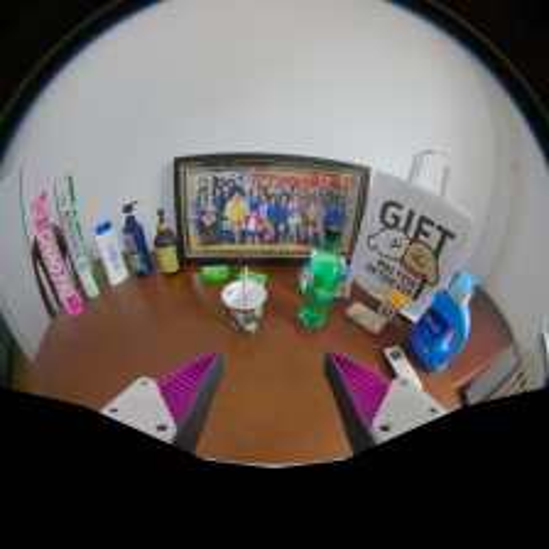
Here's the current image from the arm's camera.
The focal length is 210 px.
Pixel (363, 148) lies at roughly 0.603 m from the camera.
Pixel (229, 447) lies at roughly 0.263 m from the camera.
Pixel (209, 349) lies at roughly 0.433 m from the camera.
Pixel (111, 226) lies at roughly 0.495 m from the camera.
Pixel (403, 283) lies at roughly 0.517 m from the camera.
